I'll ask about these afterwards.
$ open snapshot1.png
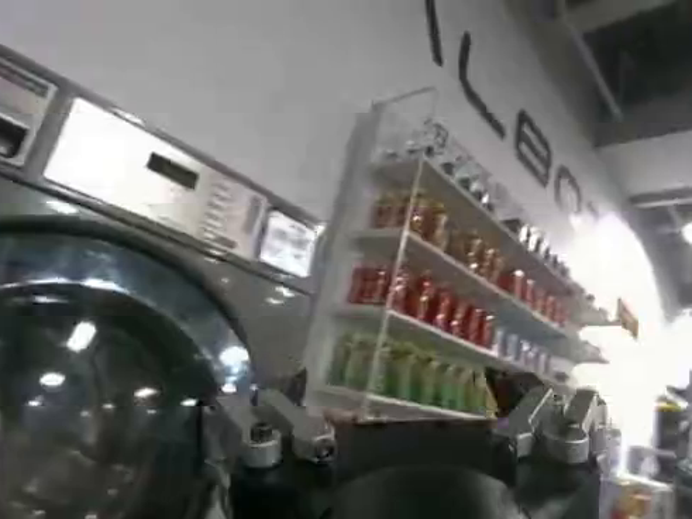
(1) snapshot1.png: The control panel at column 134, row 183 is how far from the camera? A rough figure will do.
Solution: 0.6 m
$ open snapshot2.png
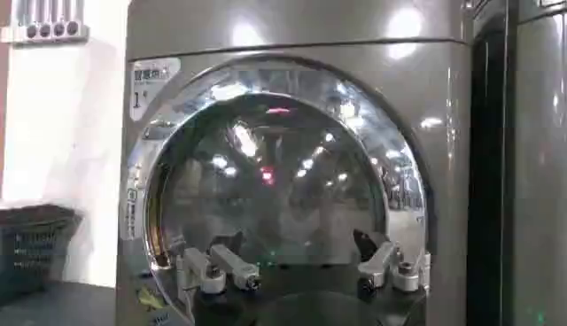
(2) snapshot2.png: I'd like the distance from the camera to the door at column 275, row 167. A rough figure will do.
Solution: 0.5 m
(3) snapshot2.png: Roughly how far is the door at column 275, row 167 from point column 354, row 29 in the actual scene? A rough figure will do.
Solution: 0.3 m
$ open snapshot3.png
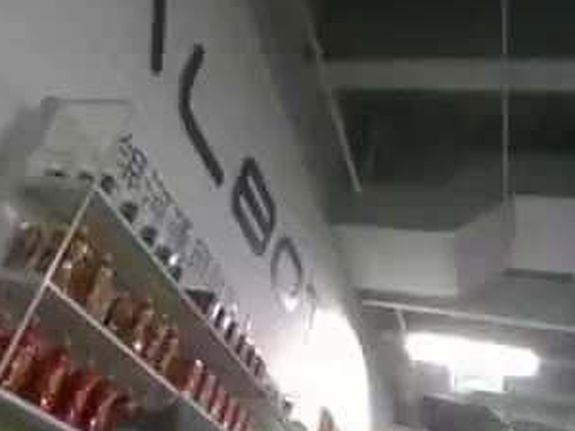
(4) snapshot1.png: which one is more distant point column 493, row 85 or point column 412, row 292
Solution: point column 493, row 85
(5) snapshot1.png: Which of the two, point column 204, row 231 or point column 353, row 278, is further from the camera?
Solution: point column 353, row 278
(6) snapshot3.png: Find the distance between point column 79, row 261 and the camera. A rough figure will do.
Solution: 2.0 m
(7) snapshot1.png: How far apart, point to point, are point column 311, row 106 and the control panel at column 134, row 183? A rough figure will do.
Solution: 1.6 m
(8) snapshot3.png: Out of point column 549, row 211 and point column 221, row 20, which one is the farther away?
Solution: point column 549, row 211
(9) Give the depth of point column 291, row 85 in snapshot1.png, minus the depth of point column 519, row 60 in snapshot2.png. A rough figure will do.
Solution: 1.6 m
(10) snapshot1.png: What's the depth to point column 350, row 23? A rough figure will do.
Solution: 2.3 m
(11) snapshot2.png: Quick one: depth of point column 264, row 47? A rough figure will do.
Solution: 0.5 m
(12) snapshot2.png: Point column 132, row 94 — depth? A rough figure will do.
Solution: 0.6 m
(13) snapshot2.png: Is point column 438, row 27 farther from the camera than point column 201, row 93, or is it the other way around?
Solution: point column 201, row 93
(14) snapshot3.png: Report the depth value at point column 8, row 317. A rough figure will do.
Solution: 2.0 m
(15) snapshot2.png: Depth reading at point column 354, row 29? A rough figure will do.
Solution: 0.5 m
